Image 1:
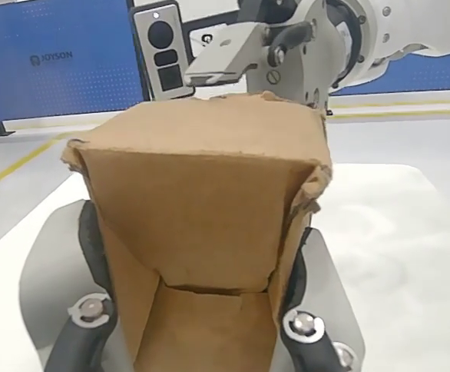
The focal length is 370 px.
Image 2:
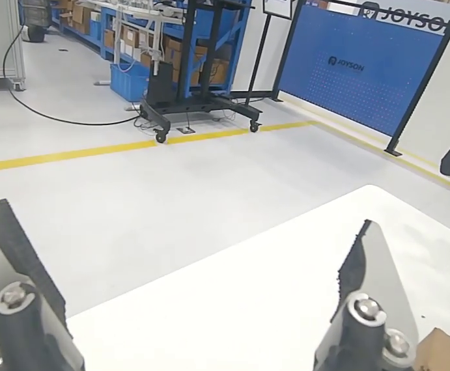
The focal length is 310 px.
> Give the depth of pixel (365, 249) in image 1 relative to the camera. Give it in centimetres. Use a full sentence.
Pixel (365, 249) in image 1 has a depth from the camera of 41.3 centimeters.
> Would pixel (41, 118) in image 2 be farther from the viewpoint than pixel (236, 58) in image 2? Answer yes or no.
no
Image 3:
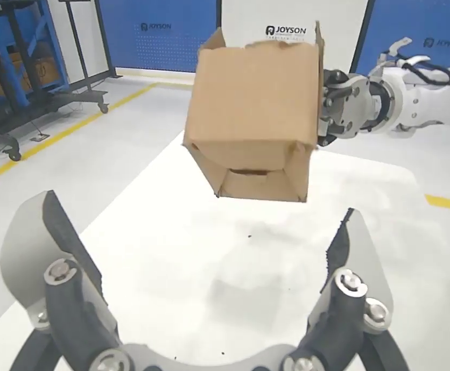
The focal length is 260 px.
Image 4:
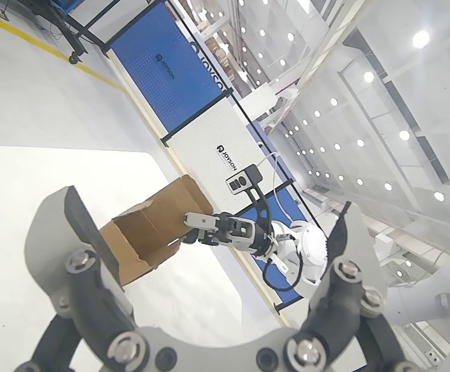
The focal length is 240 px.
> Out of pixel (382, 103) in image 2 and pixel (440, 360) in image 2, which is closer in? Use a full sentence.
In the depth comparison of pixel (382, 103) in image 2 and pixel (440, 360) in image 2, the closer one is pixel (440, 360) in image 2.
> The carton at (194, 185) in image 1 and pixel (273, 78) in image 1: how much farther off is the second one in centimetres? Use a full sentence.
The range offset of pixel (273, 78) in image 1 beyond the carton at (194, 185) in image 1 is 11.1 centimeters.
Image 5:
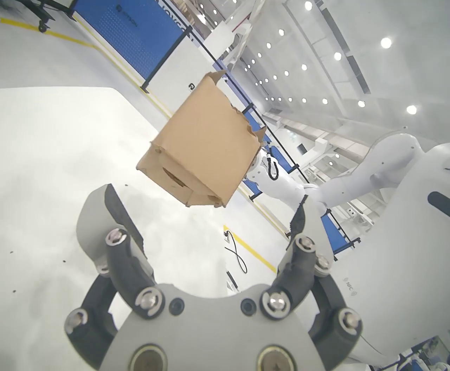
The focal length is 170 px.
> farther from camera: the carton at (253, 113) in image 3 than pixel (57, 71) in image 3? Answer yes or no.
no
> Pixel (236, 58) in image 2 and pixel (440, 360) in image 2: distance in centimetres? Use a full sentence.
Going straight from pixel (236, 58) in image 2 to pixel (440, 360) in image 2 covers 327.3 centimeters.
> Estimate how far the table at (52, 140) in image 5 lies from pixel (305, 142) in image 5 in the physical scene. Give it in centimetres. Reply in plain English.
Straight-line distance, pixel (305, 142) in image 5 to the table at (52, 140) in image 5: 665.7 centimeters.
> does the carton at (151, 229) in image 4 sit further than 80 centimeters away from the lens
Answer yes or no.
no
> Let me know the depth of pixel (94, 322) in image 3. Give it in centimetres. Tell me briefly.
The camera depth at pixel (94, 322) in image 3 is 6.4 centimeters.
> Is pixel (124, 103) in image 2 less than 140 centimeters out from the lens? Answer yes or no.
no
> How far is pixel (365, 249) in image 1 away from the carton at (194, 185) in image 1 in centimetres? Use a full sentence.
A string stretched from pixel (365, 249) in image 1 to the carton at (194, 185) in image 1 would measure 35.7 centimeters.
